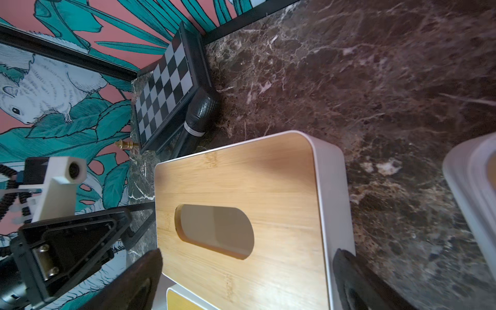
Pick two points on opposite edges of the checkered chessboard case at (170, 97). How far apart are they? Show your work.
Real size ≈ 25.8 cm
Endpoints: (140, 149), (202, 44)
Size in pixels = sqrt((202 - 140)^2 + (149 - 44)^2) = 122 px
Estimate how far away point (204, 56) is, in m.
0.29
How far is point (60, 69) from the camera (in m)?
0.47
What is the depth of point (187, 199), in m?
0.18
